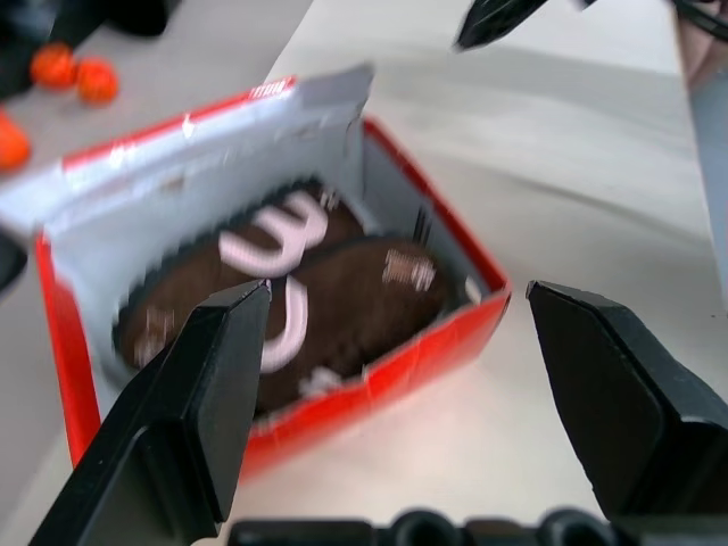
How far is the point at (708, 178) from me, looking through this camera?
34.5 centimetres, roughly.
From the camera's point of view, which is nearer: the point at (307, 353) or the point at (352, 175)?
Pretty sure it's the point at (307, 353).
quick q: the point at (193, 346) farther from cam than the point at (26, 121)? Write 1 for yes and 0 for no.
0
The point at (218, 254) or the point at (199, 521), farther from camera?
It would be the point at (218, 254).
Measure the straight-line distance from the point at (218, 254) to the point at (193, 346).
About 18.4 centimetres apart.
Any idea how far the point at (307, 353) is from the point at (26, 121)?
36.4 centimetres or so.
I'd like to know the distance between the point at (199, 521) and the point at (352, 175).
I get 24.8 centimetres.
